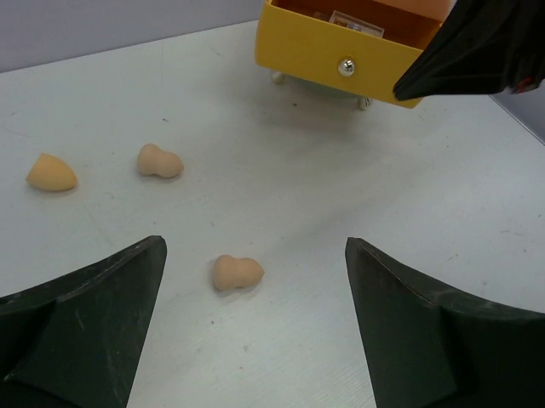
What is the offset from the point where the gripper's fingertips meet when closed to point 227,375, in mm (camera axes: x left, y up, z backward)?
(34, -155, -189)

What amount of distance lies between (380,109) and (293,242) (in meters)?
0.309

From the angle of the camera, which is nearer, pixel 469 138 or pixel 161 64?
pixel 161 64

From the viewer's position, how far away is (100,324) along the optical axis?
0.093m

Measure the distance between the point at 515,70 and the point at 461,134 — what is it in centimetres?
38.6

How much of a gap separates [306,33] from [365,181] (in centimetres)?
22.1

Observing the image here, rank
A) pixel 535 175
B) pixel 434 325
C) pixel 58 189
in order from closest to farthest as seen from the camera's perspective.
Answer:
1. pixel 434 325
2. pixel 58 189
3. pixel 535 175

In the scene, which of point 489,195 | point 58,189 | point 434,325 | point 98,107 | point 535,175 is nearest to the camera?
point 434,325

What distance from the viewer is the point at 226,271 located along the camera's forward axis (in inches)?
14.04

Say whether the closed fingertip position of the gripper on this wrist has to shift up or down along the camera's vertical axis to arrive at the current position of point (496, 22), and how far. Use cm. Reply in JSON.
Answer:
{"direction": "up", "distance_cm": 13.1}

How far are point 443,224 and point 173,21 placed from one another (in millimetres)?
538

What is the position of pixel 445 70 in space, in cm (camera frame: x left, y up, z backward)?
(-13.8, 10.5, -25.5)

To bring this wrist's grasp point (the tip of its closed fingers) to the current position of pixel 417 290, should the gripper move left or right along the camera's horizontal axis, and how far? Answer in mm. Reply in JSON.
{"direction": "right", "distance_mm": 44}

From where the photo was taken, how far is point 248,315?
14.59 inches

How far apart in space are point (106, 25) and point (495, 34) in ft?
1.694

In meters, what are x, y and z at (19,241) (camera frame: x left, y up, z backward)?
(0.274, -0.038, -0.367)

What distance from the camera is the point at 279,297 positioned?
386 mm

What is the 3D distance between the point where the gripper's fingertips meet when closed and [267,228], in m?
0.278

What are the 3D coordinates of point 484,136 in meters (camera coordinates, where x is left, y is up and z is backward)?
(-0.388, 0.126, -0.588)

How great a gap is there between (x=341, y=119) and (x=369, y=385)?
1.265 ft

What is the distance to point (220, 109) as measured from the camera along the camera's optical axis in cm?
51.1

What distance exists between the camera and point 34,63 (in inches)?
19.46

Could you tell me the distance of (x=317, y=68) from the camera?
40.9 cm

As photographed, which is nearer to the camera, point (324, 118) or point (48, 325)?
point (48, 325)

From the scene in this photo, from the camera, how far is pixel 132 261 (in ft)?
0.376

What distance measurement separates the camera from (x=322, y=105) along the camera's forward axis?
21.81 inches

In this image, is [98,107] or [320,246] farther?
[98,107]
